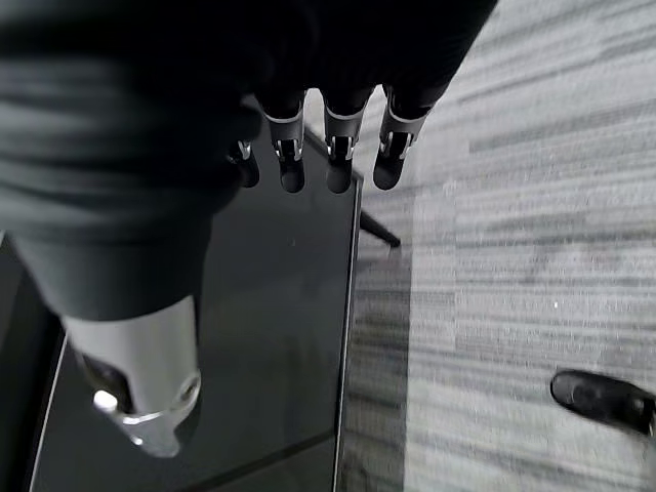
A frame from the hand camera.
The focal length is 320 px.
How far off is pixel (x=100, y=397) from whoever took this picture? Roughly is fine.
About 7 cm
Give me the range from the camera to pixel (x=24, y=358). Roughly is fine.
About 19 cm
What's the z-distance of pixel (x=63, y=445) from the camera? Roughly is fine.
About 20 cm
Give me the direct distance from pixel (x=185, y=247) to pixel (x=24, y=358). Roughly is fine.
About 19 cm
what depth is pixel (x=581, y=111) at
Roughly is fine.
About 55 cm
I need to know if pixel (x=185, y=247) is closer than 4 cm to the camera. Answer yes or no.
No
